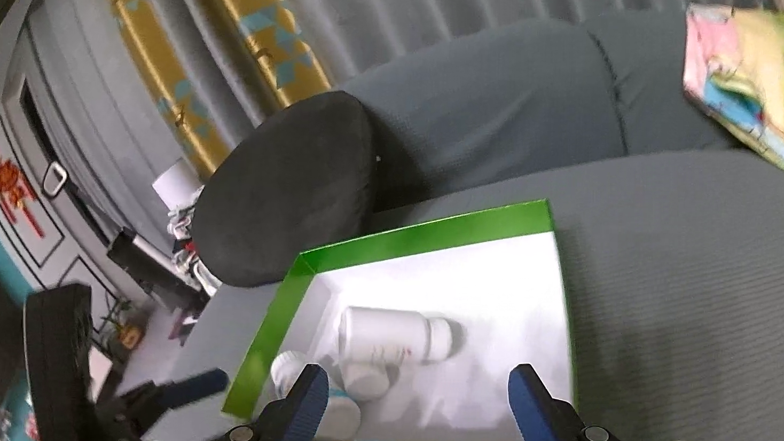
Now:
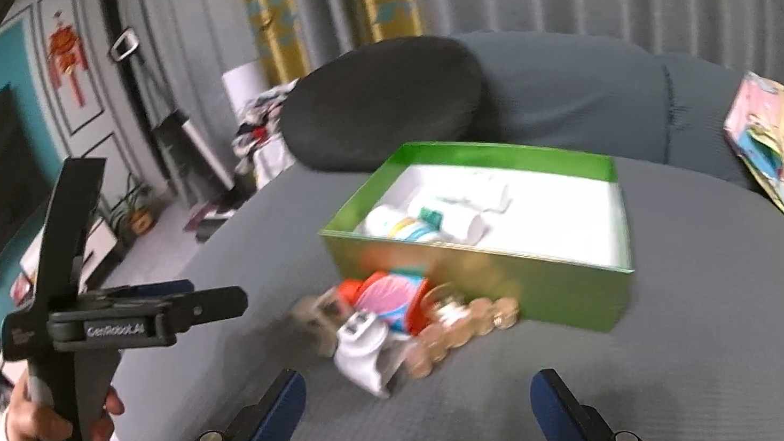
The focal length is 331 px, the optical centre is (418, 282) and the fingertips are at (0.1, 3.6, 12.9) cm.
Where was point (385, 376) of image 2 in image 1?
out of view
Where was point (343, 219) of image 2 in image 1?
[250, 374]
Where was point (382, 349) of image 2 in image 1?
out of view
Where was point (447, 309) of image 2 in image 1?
out of view
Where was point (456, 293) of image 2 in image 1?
out of view
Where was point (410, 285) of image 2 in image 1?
out of view
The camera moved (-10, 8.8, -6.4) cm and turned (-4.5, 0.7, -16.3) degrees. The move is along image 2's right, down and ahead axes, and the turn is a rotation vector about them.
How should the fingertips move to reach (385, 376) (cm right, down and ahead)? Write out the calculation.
Match in image 1: out of view, so can't triangulate
Depth: about 24.2 cm
Right of the camera: about -2.5 cm
Down from the camera: about 7.1 cm
Offset = (right, down, depth) - fingertips = (-2.5, 7.1, 24.2) - (0.1, 3.6, 12.9) = (-2.6, 3.5, 11.3) cm
Would the fingertips close on that exact spot? no
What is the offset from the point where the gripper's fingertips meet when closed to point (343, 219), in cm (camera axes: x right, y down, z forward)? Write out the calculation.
Match in image 1: (250, 374)
Lens distortion: too large to triangulate
Depth: about 32.3 cm
Right of the camera: about -7.6 cm
Down from the camera: about -6.4 cm
Offset = (right, down, depth) - fingertips = (-7.6, -6.4, 32.3) - (0.1, 3.6, 12.9) = (-7.7, -10.0, 19.4) cm
Would the fingertips close on that exact spot? no
